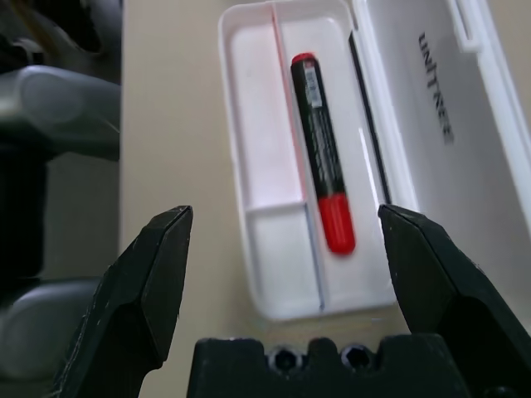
Measure the width of the red marker from the image.
1.6cm
The red marker — depth?
A) 37.3cm B) 76.8cm C) 158.0cm D) 18.1cm
D
Next, the distance between the lid @ (452,132) and the red marker @ (328,184).
A) 6.8cm B) 4.0cm
A
How long is the red marker in reality?
A) 6.9cm B) 12.1cm
B
What's the distance to the lid from the camera position?
A) 12.9cm B) 7.1cm C) 23.4cm D) 42.4cm
A
